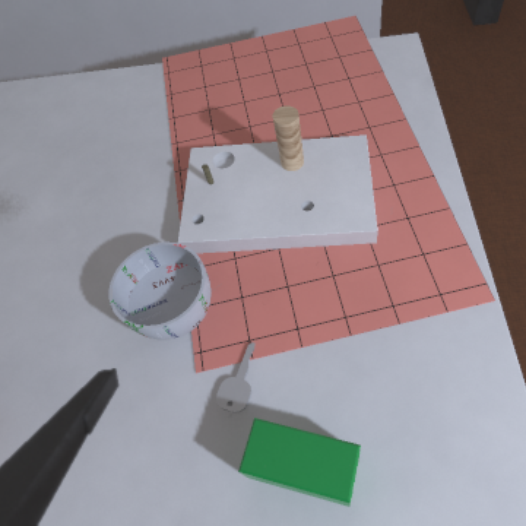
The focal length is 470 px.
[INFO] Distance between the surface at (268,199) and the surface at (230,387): 159 mm
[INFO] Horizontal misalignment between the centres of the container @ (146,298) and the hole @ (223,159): 138 mm
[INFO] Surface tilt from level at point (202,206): 1°
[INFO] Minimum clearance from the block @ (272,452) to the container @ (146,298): 89 mm
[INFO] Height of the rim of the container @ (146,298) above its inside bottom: 25 mm
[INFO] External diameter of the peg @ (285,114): 21 mm
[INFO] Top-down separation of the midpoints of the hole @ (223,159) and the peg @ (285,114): 64 mm
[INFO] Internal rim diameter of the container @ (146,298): 68 mm
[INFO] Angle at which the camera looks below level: 58°
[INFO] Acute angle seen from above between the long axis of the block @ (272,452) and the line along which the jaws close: 15°
